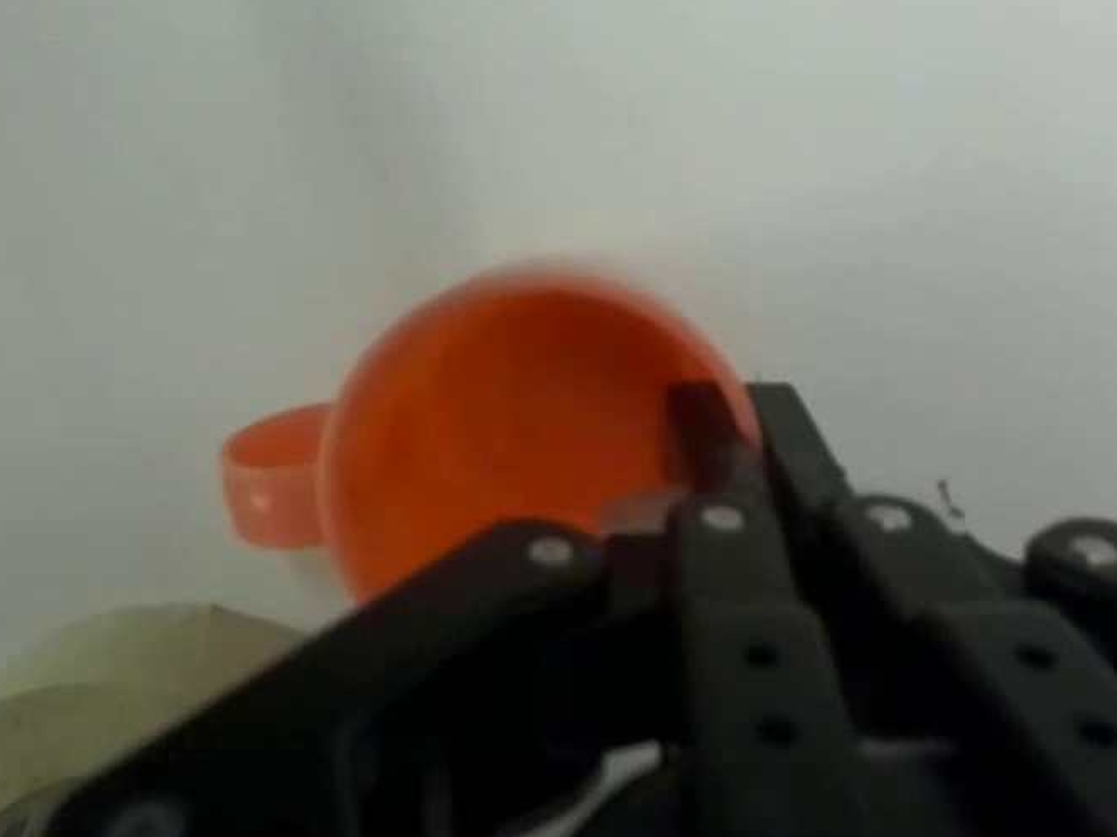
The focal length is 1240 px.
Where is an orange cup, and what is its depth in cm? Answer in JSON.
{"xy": [493, 421], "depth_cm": 18.8}
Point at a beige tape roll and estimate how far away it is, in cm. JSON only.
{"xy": [4, 743], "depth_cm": 20.3}
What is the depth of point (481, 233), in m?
0.19
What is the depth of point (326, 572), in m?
0.21
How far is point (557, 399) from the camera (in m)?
0.19
